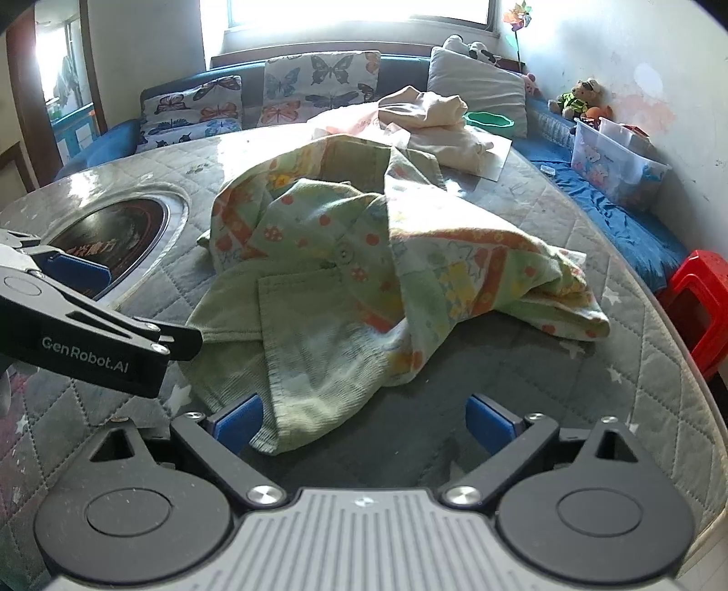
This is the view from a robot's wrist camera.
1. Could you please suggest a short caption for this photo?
Robot grippers near crumpled patterned fabric
2. From the camera, how far is the spot at pixel (627, 374) (inches)?
Close to 7.5 inches.
3. Let me check the distance from the cream cloth at (432, 118) to the point at (343, 254). (in inches)
13.3 inches
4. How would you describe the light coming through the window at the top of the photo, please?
Very bright, overexposed daylight
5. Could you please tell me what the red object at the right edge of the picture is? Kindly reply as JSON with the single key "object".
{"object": "red plastic stool"}
